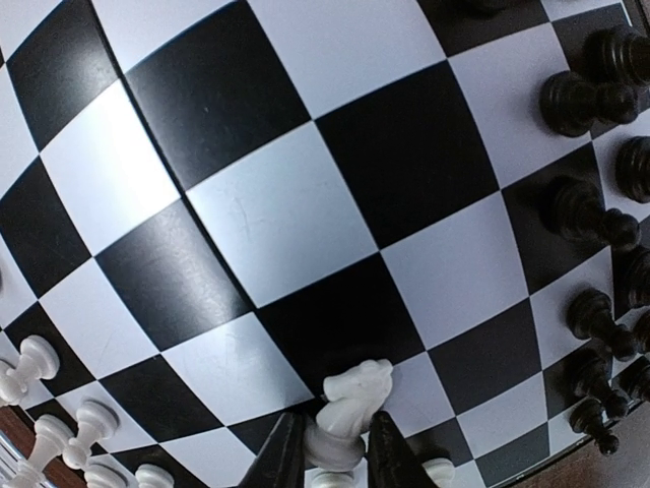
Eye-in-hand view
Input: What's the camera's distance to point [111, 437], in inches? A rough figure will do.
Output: 4
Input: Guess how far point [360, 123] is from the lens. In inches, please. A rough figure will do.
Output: 3
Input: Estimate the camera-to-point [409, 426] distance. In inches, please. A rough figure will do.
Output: 4
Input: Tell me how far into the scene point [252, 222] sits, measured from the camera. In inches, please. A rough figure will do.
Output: 3
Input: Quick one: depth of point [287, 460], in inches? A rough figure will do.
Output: 3
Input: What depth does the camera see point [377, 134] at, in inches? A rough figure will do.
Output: 3
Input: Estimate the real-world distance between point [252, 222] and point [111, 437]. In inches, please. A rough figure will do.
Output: 4
